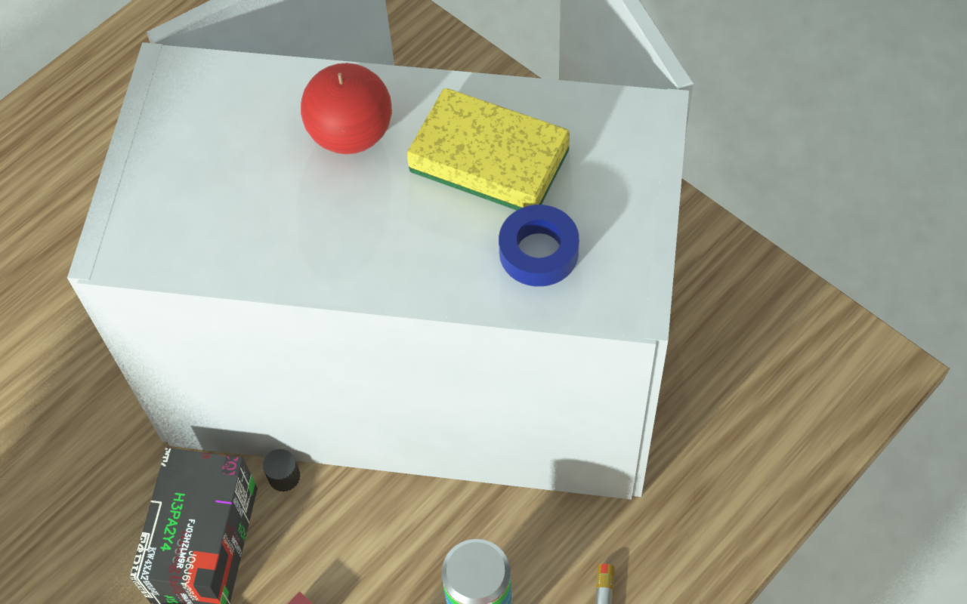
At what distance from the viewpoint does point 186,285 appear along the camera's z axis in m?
1.036

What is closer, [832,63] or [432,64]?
[432,64]

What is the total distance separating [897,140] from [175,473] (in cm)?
138.5

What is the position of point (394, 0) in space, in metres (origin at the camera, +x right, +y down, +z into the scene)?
(-0.096, -0.328, 1.549)

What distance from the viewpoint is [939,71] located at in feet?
7.384

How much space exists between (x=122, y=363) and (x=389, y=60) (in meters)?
0.392

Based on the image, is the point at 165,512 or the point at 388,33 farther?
the point at 388,33

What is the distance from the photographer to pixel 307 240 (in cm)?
105.2

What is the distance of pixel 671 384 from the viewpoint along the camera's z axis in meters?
1.315

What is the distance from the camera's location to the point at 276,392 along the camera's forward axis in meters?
1.163

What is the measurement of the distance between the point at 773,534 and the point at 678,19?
1266 mm

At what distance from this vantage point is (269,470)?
1.256 meters

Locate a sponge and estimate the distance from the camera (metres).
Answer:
(488, 150), 1.055 metres

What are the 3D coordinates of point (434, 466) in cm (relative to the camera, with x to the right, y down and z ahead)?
(-4.3, 14.5, 125.7)

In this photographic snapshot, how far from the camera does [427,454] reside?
1236mm

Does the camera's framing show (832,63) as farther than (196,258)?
Yes

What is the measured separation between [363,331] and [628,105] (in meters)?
0.270

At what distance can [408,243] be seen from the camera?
1.047m
